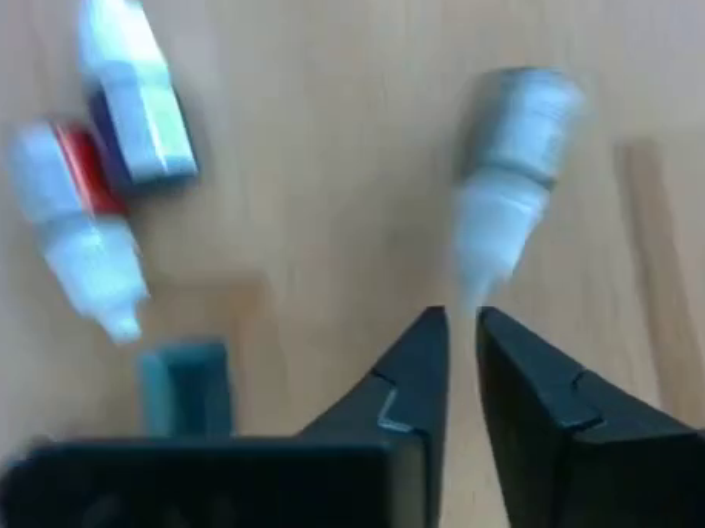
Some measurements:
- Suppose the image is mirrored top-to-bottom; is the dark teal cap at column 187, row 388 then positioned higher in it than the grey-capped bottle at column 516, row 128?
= yes
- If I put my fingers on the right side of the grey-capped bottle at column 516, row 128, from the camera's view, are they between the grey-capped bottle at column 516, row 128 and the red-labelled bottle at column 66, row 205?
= no
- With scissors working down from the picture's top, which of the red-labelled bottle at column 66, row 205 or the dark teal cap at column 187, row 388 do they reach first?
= the red-labelled bottle
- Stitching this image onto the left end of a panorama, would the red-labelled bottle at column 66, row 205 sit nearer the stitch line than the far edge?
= no
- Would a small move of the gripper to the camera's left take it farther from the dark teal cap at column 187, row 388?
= no
